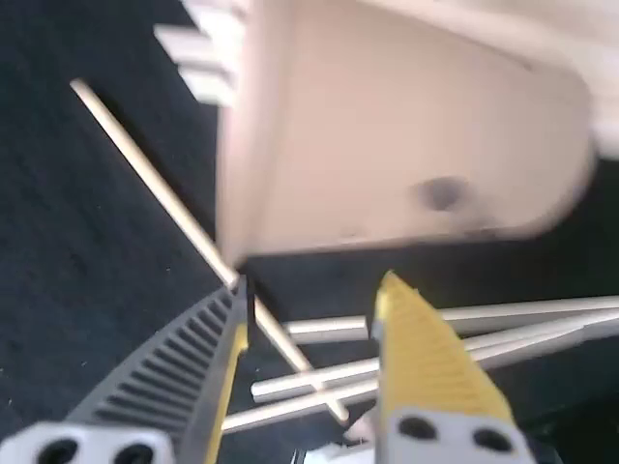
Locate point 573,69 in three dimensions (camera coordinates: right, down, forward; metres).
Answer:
(0.096, -0.055, 0.154)

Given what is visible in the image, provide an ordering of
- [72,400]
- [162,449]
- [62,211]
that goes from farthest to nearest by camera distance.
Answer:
[72,400]
[62,211]
[162,449]

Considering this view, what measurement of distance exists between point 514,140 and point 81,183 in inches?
6.41

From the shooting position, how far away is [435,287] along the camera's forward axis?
19.7 centimetres

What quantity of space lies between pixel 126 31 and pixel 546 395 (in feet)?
0.859

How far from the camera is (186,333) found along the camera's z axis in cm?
10.5

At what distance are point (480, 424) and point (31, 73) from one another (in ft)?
0.542

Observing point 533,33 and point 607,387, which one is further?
point 607,387

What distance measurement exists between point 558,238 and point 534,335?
55 mm

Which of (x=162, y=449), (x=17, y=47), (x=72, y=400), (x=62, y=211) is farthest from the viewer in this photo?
(x=72, y=400)

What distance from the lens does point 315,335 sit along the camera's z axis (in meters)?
0.207

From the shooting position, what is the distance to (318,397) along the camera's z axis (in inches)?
8.86

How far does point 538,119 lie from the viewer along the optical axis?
0.529 ft

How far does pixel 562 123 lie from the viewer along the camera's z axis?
0.163 m

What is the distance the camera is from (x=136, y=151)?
16.0 cm

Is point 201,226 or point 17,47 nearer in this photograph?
point 17,47

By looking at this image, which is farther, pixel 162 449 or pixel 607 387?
pixel 607 387

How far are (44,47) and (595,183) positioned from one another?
0.685 ft

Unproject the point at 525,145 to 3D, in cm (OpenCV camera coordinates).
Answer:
(8.5, -3.0, 16.6)

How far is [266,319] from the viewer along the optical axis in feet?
0.650

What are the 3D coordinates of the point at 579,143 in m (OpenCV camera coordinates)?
(0.106, -0.031, 0.167)

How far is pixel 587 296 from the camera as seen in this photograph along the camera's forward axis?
8.03 inches

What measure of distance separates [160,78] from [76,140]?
0.128 feet
